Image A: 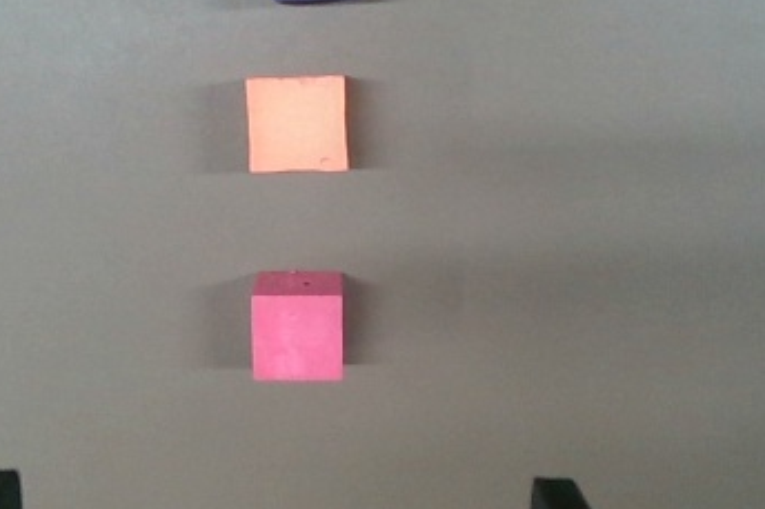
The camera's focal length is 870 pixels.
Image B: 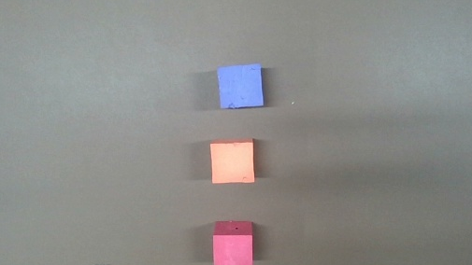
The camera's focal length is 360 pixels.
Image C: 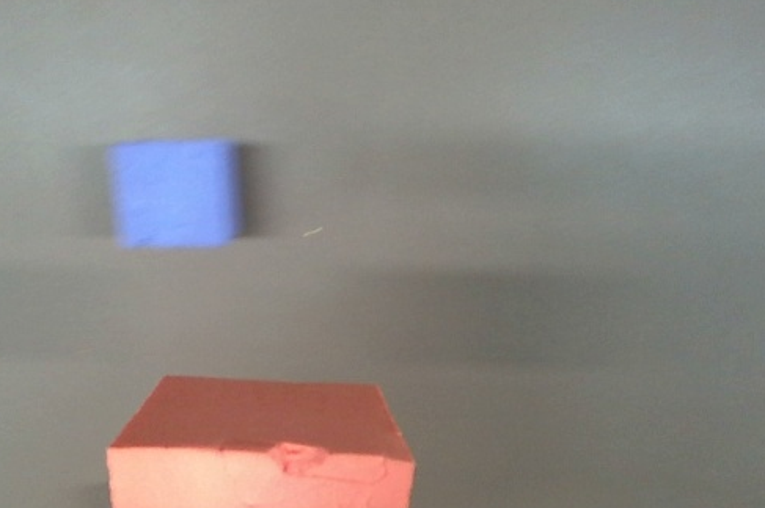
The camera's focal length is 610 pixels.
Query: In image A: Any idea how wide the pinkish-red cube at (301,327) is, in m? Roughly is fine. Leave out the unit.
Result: 0.06
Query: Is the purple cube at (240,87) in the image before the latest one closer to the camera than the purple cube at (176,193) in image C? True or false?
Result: false
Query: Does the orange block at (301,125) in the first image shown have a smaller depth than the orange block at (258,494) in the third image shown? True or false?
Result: false
